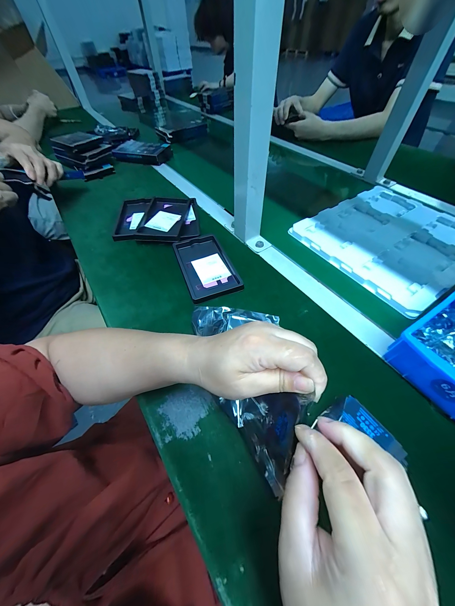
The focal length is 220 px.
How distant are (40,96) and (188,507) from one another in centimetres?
155.0

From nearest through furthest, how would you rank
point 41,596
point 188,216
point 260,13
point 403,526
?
point 403,526, point 41,596, point 260,13, point 188,216

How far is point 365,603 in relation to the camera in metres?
0.09

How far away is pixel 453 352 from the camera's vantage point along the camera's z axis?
27.7cm

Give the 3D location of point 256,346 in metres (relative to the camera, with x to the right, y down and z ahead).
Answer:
(0.021, 0.032, 0.160)

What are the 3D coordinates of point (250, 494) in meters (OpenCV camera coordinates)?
(0.023, 0.190, 0.215)

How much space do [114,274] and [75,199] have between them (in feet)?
1.20

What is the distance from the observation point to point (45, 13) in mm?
1175

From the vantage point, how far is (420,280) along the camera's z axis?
38.1 centimetres

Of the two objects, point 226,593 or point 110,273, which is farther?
point 110,273

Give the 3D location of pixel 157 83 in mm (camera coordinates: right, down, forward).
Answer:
(-413, -1291, 1271)

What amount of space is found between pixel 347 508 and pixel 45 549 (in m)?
0.21

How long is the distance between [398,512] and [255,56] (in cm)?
42.7

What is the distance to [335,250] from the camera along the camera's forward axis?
434 mm

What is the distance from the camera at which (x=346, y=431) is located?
140 mm

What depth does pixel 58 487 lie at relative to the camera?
7.54 inches

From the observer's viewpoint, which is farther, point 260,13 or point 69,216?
point 69,216

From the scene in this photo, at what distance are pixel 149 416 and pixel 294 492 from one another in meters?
0.19

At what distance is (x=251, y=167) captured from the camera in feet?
1.16

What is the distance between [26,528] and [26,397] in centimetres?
10.5

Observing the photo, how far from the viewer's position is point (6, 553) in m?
0.14

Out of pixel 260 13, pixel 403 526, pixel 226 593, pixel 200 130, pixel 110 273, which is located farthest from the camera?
pixel 200 130

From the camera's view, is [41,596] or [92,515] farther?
[92,515]
